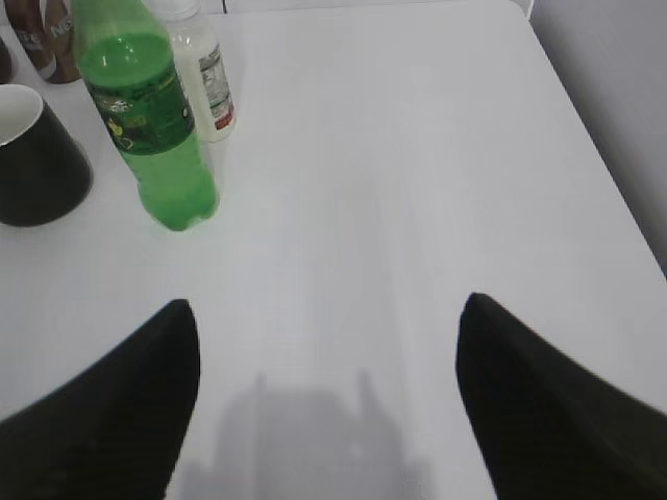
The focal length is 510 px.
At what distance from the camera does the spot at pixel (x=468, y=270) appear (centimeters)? 39.3 centimeters
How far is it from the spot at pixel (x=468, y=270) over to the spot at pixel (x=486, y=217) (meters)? 0.056 meters
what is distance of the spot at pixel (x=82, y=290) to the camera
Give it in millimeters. 392 millimeters
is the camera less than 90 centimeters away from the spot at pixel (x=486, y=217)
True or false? True
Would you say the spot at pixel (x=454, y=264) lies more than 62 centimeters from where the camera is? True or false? False
